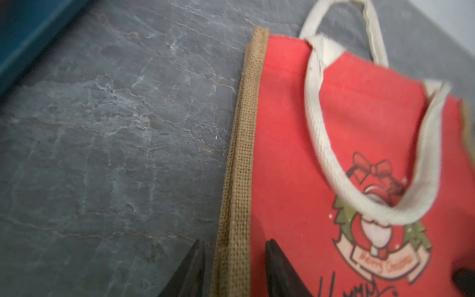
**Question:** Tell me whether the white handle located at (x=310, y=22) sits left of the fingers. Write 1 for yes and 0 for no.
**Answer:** 0

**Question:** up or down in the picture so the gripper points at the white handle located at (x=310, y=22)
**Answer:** up

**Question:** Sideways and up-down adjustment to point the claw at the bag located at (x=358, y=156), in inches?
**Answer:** right by 4.3 inches and up by 0.7 inches

